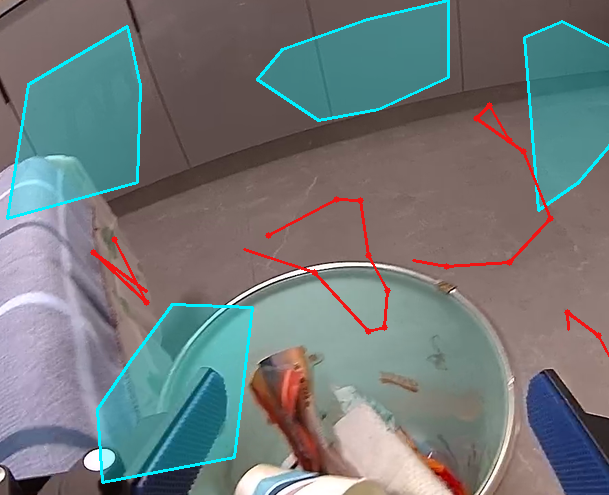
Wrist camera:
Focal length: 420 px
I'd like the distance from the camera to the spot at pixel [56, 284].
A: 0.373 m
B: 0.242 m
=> B: 0.242 m
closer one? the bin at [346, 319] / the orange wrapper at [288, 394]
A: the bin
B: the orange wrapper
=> B: the orange wrapper
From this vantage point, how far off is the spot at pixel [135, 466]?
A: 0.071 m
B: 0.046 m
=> A: 0.071 m
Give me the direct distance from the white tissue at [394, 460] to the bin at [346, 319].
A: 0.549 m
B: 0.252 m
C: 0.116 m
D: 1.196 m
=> C: 0.116 m
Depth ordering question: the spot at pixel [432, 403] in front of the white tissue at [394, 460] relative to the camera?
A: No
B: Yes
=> A: No
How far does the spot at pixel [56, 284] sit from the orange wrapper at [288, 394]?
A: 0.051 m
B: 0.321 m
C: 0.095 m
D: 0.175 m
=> D: 0.175 m
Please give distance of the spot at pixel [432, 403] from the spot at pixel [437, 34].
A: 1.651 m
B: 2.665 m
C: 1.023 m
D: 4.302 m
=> C: 1.023 m
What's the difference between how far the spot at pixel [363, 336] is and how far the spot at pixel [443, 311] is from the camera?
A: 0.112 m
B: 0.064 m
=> B: 0.064 m
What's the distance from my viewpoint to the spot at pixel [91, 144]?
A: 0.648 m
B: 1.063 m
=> B: 1.063 m
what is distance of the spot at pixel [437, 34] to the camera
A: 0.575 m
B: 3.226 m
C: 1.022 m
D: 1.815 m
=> C: 1.022 m
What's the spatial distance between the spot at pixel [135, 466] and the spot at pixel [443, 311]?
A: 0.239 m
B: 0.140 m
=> A: 0.239 m
